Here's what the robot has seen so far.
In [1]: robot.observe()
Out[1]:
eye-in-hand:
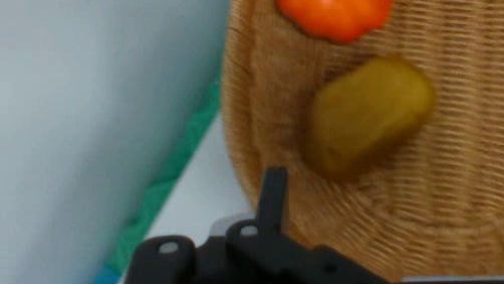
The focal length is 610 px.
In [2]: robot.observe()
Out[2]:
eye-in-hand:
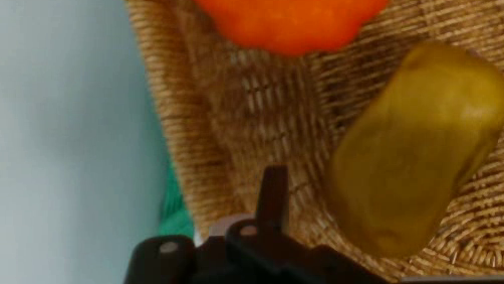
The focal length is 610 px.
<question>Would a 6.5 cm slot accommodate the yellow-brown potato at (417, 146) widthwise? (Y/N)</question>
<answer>Y</answer>
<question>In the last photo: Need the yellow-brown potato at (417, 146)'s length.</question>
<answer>9.0 cm, roughly.</answer>
